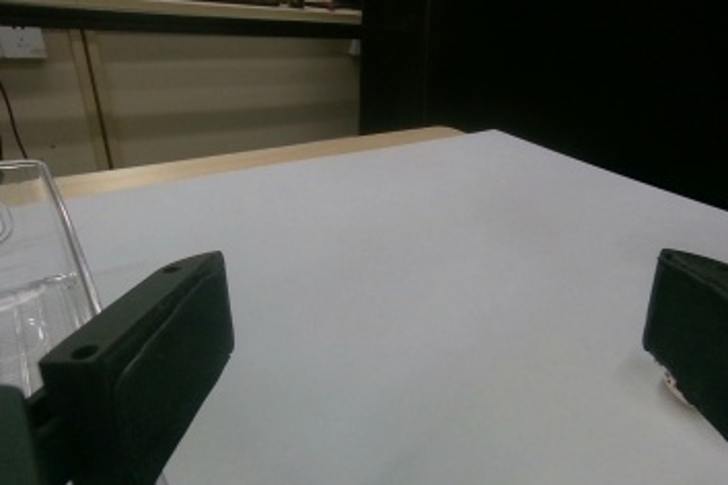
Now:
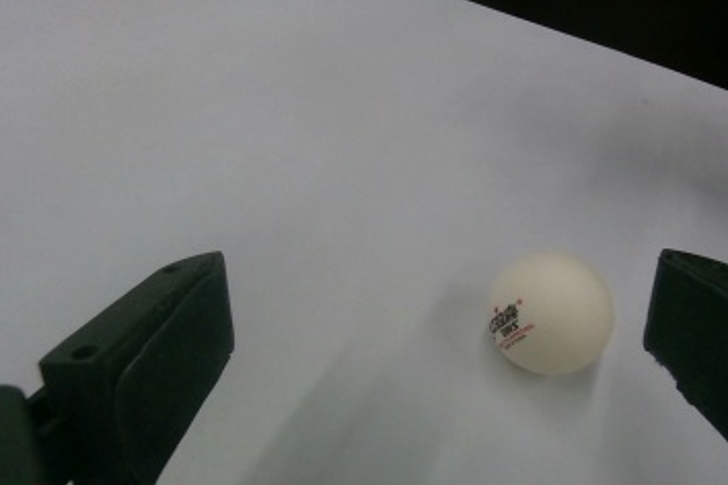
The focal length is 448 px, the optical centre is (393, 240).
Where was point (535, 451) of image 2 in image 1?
[703, 458]
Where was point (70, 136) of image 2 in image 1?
[382, 238]
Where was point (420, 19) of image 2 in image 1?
[583, 186]
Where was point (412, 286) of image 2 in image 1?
[604, 351]
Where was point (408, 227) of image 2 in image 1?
[595, 317]
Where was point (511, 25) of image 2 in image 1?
[655, 195]
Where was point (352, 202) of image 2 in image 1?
[556, 297]
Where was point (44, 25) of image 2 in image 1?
[350, 175]
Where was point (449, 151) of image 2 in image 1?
[618, 275]
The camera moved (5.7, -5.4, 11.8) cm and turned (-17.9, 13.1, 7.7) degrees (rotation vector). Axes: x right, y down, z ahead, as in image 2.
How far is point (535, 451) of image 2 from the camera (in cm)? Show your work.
Match in image 1: (703, 458)
Lens distortion: small
Corrected for the turn = (703, 458) rotated by (17.9, -13.1, -7.7) degrees = (566, 260)
Parallax in y = 260 - 451 = -191 px
Pixels from centre = 260 - 240 = 20 px
Depth = (focal length × move down - pixels from centre × move ahead) / parallax = (448 × (-5.4) - 20 × 11.8) / (-191) = (-2419.2 - 236) / (-191) = -2655.2 / (-191) = 13.9 cm
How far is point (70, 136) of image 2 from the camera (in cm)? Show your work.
Match in image 1: (382, 238)
Lens distortion: small
Corrected for the turn = (382, 238) rotated by (17.9, -13.1, -7.7) degrees = (263, 99)
Parallax in x = 263 - 70 = 193 px
Pixels from centre = 263 - 393 = -130 px
Depth = (focal length × move right - pixels from centre × move ahead) / parallax = (448 × 5.7 - (-130) × 11.8) / 193 = (2553.6 - (-1534)) / 193 = 4087.6 / 193 = 21.2 cm
